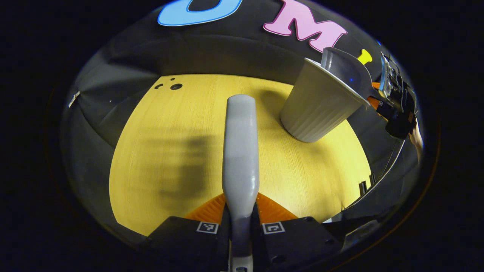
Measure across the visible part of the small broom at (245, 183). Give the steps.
Real size ≈ 3.3 cm
Edge pixels: (222, 183), (259, 183)
Size in pixels = 259 - 222 = 37 px
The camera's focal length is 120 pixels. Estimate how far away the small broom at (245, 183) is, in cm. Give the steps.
Depth = focal length · real size / size in pixels = 120 · 3.3 / 37 = 10.7 cm
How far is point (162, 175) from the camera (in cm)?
23.3
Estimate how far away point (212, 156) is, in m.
0.294
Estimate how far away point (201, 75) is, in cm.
52.9
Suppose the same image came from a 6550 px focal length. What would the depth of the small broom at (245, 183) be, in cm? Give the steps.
Depth = focal length · real size / size in pixels = 6550 · 3.3 / 37 = 584.2 cm
